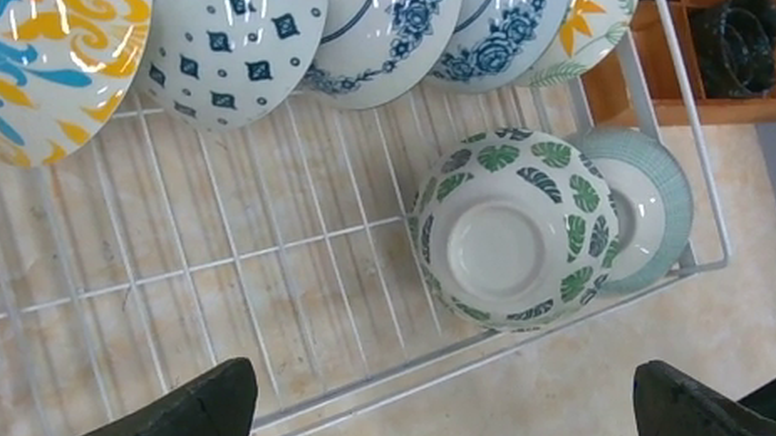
Does the yellow-flowered bowl @ (24, 4) lie closer than 27 cm to the tips of the claw?
=> Yes
Say whether the dish rack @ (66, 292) is less than 20 cm from the pincer tips.
=> No
What distance along the pointing axis separates the jaws from the green-patterned bowl @ (512, 218), in centimetres? A rough figure will do.
=> 16 cm
